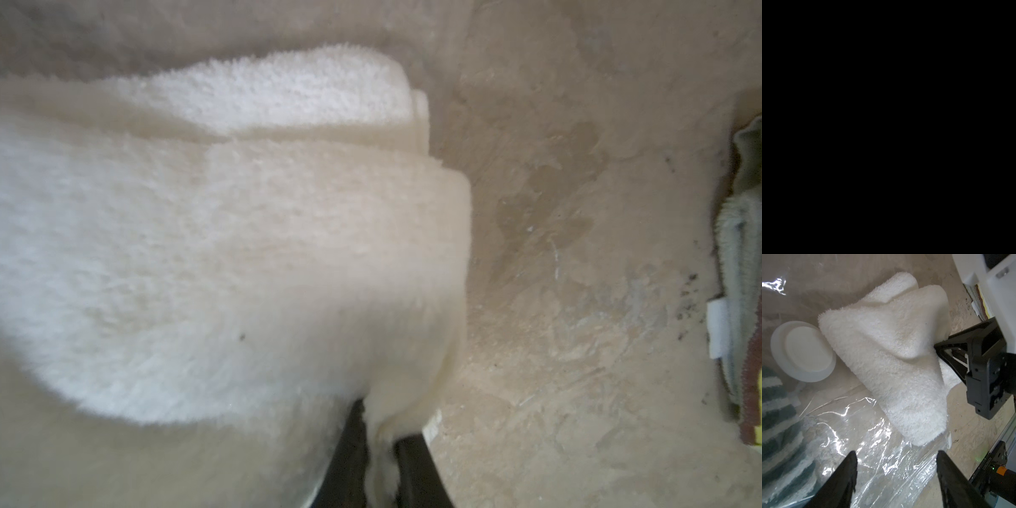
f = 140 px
* **the round valve cap at pixel (x=802, y=350) vs the white towel at pixel (x=888, y=359) gripper proximity:** The white towel
* **remaining stroke from fingertips to the vacuum bag at pixel (x=873, y=429):** 8.0 centimeters
* **the vacuum bag at pixel (x=873, y=429) side relative to gripper (left/right):** Left
